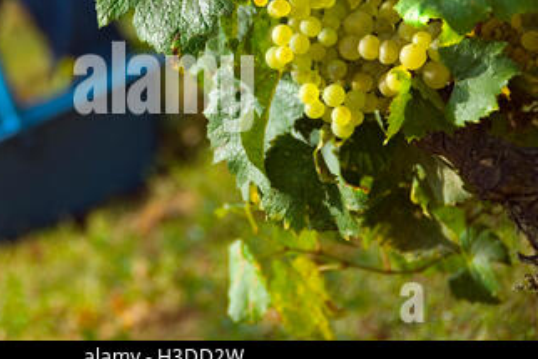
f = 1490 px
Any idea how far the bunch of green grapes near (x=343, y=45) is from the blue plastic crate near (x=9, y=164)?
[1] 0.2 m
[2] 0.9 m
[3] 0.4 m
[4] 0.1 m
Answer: [2] 0.9 m
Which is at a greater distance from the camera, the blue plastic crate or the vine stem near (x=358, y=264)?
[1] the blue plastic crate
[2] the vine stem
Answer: [1] the blue plastic crate
